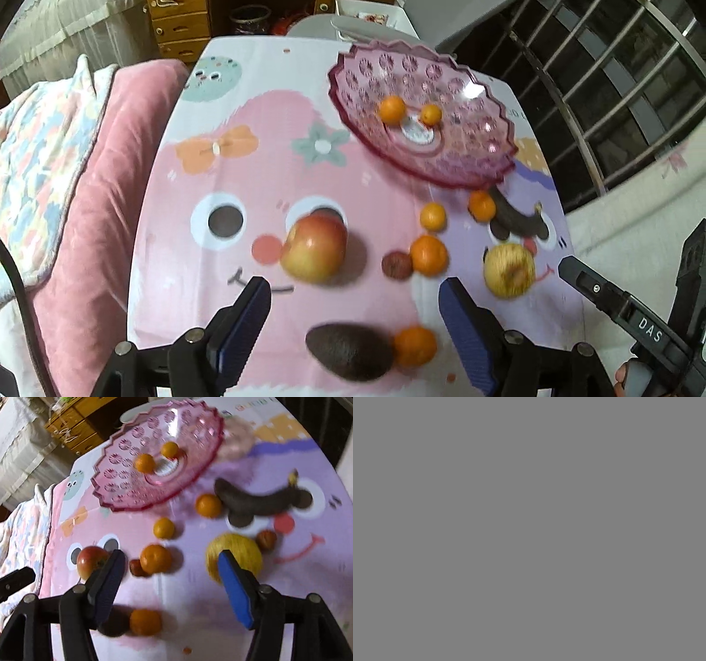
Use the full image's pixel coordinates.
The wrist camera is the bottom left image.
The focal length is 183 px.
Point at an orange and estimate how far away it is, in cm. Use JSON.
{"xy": [209, 505], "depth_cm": 25.3}
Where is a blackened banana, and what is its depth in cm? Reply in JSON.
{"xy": [257, 500], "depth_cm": 23.1}
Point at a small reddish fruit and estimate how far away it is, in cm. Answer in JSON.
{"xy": [136, 566], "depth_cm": 26.5}
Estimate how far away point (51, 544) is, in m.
0.662
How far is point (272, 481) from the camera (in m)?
0.260
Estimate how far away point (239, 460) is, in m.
0.305
